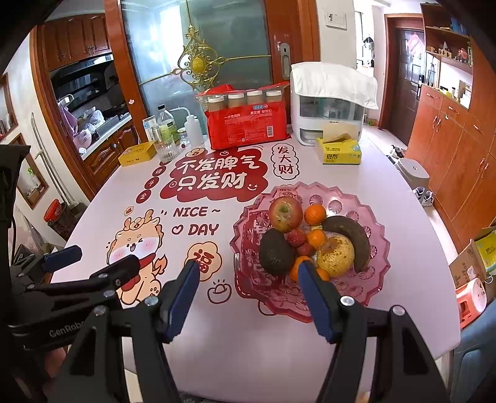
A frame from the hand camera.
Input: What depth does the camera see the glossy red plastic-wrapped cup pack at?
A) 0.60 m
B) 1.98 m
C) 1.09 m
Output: A
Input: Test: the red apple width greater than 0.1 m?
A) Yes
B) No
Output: B
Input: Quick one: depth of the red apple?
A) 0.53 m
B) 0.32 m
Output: B
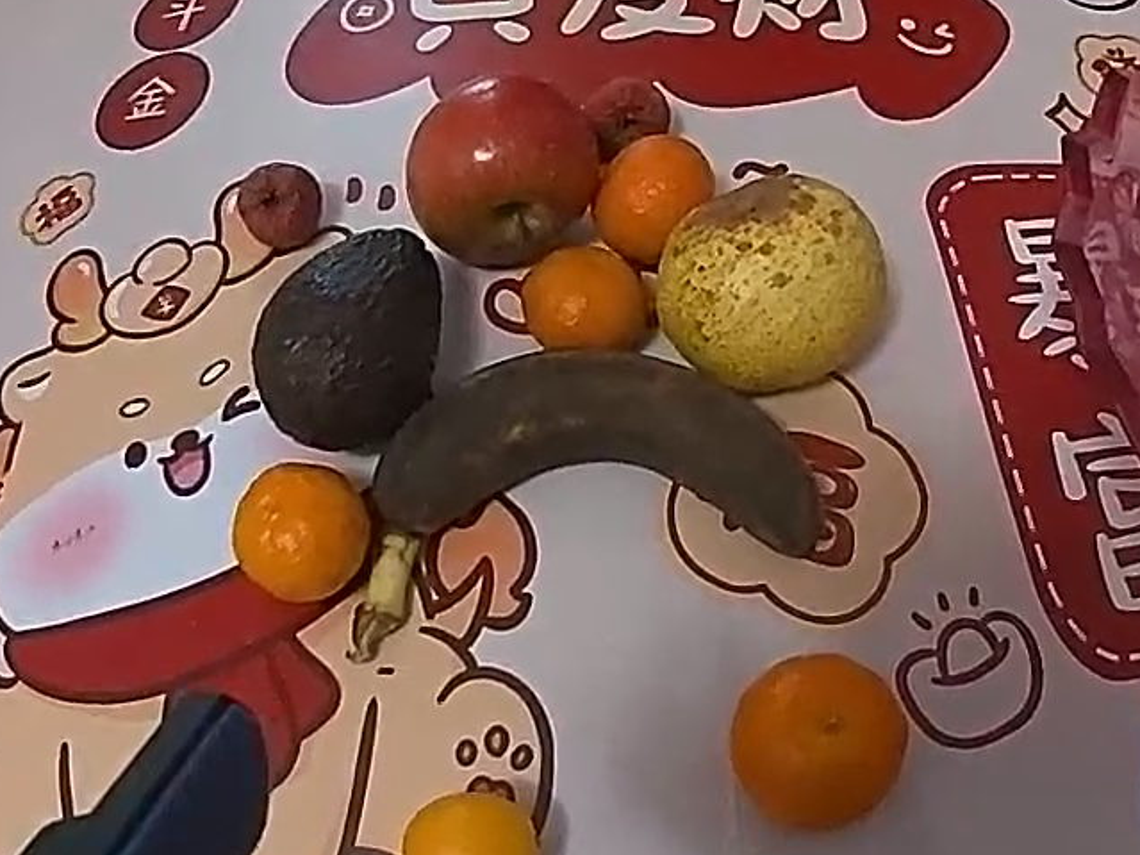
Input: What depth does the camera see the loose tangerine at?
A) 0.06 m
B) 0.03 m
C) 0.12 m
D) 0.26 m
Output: D
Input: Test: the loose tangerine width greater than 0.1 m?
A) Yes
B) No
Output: B
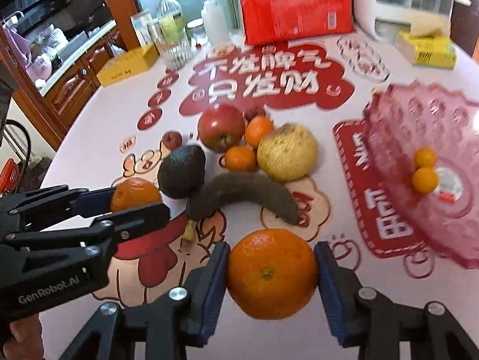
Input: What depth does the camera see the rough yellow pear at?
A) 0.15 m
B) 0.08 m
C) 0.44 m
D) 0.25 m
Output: D
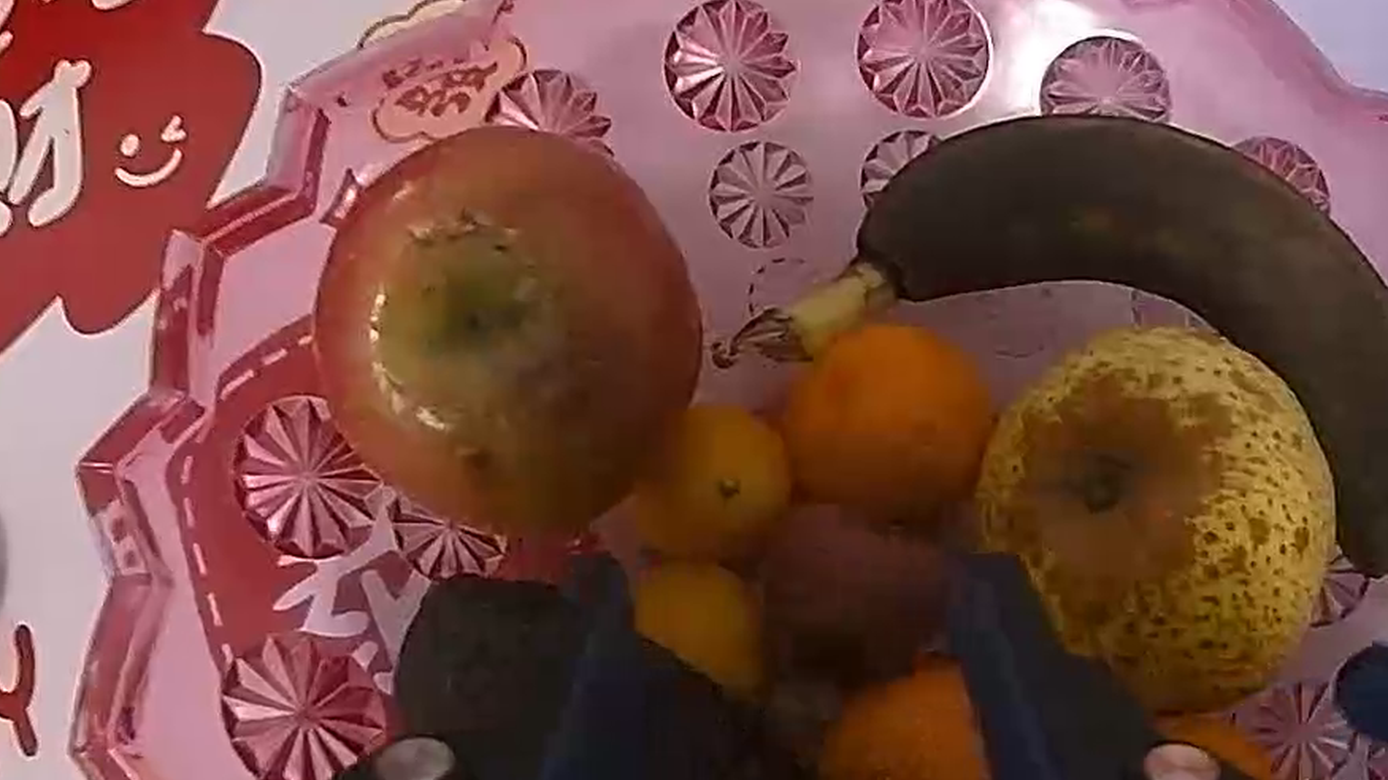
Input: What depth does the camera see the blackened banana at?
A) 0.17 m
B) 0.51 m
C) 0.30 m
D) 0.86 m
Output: A
